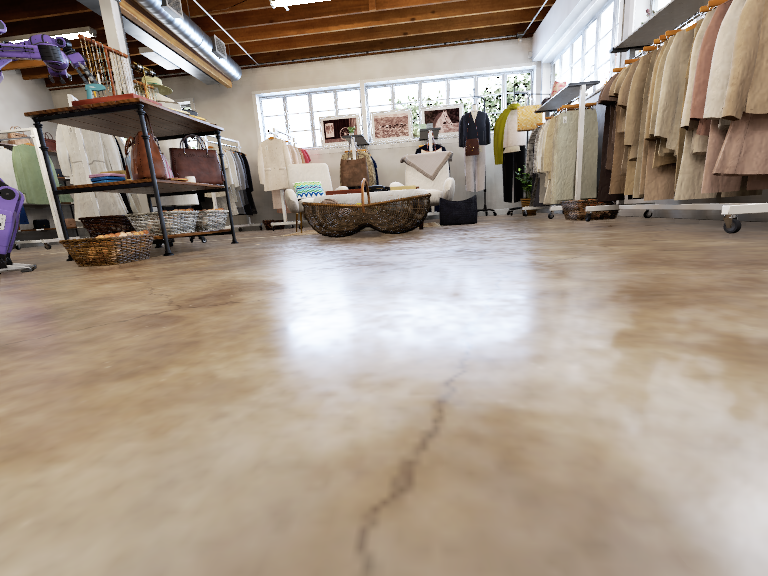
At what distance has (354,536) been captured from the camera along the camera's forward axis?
0.856 ft

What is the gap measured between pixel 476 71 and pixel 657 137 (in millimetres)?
4575

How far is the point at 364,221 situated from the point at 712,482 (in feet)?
10.06

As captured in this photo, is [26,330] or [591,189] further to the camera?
[591,189]

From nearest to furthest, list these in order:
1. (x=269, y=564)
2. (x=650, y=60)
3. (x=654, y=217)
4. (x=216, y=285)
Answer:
(x=269, y=564) → (x=216, y=285) → (x=650, y=60) → (x=654, y=217)

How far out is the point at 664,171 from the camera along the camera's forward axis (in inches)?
96.68

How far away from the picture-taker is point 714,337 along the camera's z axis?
1.854ft

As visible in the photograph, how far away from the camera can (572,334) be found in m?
0.62

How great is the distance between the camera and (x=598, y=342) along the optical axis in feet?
1.89

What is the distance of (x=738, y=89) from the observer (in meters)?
1.71

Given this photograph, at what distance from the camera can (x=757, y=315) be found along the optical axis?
2.125 ft

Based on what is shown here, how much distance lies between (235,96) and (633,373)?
24.841ft

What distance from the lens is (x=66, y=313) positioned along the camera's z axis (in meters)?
1.03

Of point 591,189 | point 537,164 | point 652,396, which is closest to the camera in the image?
point 652,396

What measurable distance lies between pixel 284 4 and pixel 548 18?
12.067 ft

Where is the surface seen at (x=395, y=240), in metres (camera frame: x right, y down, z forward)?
(0.087, -0.358, 2.693)

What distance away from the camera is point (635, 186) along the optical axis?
261.8 cm

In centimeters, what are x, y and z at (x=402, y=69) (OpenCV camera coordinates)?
(31.6, -373.0, 610.7)

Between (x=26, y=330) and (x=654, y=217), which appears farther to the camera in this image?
(x=654, y=217)

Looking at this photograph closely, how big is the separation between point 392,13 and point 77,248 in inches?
203.00

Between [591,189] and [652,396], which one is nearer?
[652,396]

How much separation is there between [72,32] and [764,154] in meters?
7.32

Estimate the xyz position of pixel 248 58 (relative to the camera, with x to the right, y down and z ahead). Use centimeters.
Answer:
(-235.6, -399.0, 622.0)
